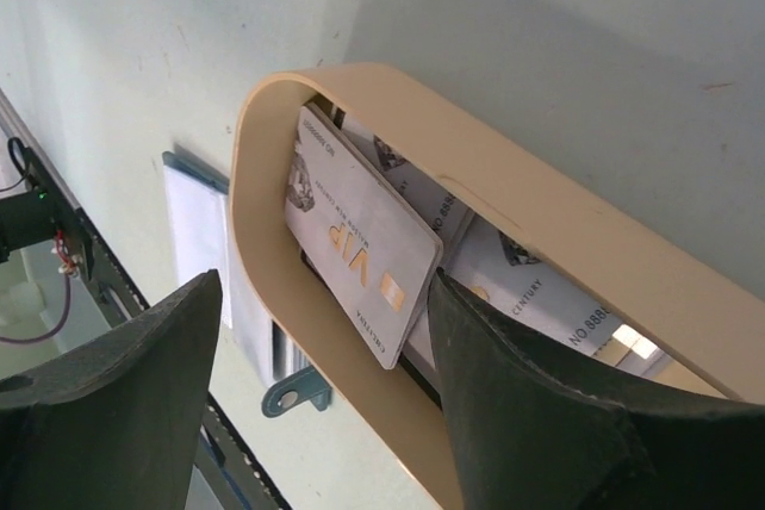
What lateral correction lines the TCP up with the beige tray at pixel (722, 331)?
76mm right

